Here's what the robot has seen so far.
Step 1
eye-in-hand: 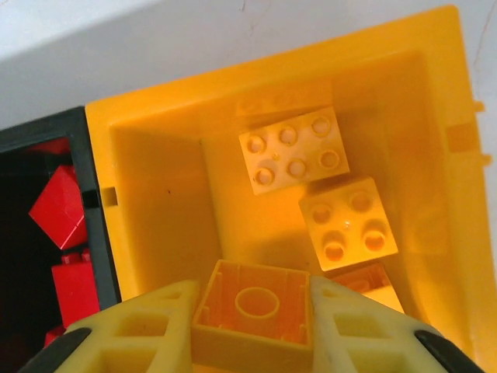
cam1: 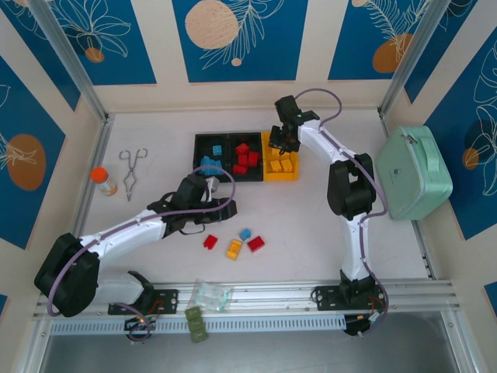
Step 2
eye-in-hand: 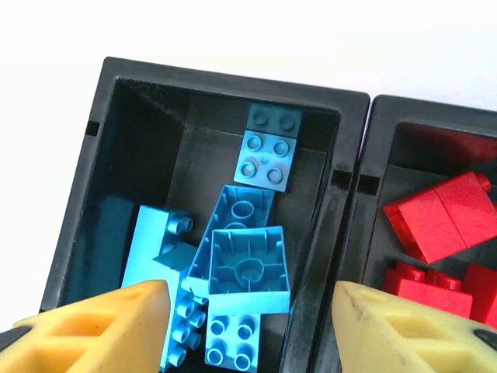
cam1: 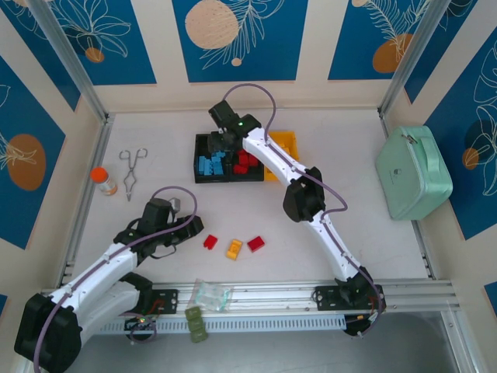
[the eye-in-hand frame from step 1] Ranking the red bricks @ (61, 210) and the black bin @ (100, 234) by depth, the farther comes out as the red bricks.
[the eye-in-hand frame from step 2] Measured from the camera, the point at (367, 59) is 8 inches away.
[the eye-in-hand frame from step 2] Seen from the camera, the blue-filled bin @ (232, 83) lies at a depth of 5 inches.
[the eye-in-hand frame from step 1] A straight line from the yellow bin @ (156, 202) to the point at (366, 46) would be 4 inches long.
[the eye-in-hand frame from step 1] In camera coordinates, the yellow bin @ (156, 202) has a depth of 5 inches.
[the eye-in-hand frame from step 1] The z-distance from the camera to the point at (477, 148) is 3 inches.
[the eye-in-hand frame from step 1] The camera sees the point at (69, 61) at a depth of 8 inches.
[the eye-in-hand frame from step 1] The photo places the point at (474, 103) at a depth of 3 inches.
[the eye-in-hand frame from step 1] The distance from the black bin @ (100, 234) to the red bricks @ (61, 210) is 3 inches.
